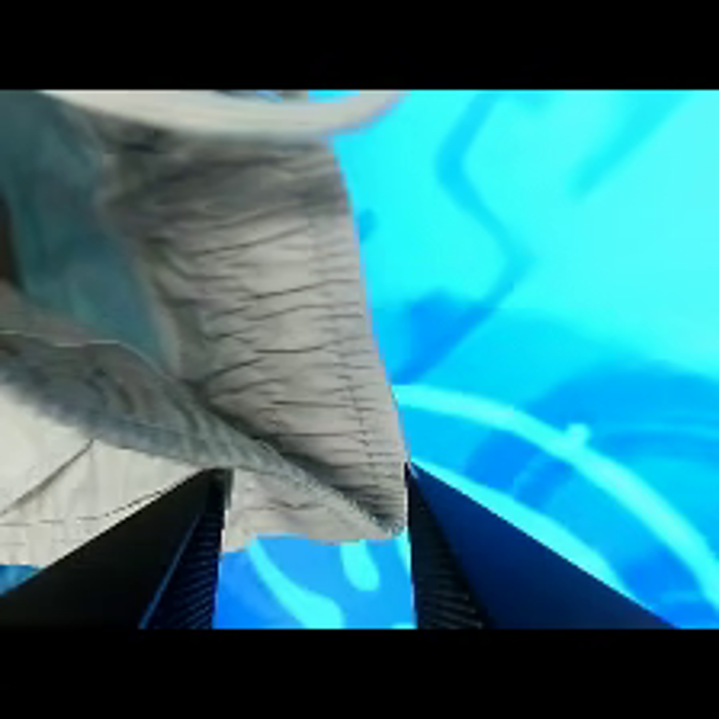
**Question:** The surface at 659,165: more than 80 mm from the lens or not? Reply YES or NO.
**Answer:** YES

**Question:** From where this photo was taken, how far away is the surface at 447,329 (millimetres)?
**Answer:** 161 mm

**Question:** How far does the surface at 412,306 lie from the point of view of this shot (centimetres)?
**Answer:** 16.4 cm

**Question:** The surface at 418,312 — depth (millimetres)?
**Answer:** 163 mm

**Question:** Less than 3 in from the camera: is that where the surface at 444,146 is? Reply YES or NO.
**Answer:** NO

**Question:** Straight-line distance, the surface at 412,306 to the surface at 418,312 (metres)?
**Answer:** 0.002 m

